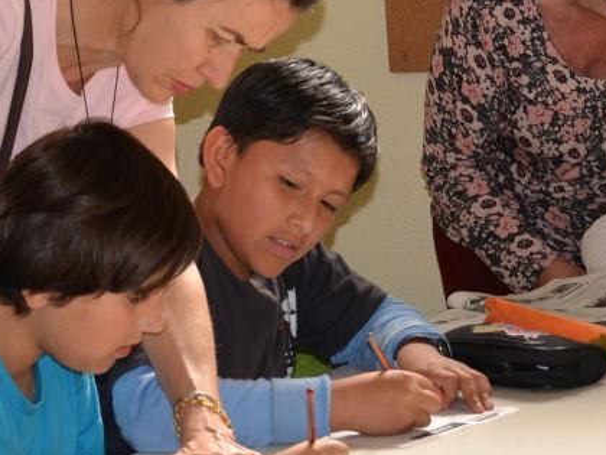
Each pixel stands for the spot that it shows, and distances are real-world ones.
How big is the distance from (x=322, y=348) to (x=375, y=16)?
154 cm

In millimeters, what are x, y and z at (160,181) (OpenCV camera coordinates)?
(-146, -48, 1654)

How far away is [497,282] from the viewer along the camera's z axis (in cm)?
295

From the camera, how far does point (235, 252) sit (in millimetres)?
2124

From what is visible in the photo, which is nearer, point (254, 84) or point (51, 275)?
point (51, 275)

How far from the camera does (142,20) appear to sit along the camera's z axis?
1.90 metres

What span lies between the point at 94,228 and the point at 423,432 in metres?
0.52

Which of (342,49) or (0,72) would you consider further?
(342,49)

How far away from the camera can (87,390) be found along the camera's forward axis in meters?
1.80

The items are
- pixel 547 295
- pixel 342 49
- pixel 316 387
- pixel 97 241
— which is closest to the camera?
pixel 97 241

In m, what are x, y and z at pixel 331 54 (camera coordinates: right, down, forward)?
(0.07, -0.41, 3.82)

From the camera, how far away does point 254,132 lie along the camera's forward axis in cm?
213

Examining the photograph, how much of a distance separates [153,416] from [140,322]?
0.28 m

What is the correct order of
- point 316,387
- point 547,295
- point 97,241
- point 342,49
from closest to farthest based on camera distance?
1. point 97,241
2. point 316,387
3. point 547,295
4. point 342,49

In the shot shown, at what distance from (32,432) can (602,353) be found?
2.62ft

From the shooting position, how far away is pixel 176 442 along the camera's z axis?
1.85 meters

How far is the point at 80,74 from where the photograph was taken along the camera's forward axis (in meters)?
1.98

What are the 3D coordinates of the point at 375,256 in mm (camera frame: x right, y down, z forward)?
(175, 69, 3862)

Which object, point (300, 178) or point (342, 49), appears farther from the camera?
point (342, 49)

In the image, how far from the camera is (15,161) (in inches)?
65.3

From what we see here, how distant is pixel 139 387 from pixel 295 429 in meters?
0.19

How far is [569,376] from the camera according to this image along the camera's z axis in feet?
6.73

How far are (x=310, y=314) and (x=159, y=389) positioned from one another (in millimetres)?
511
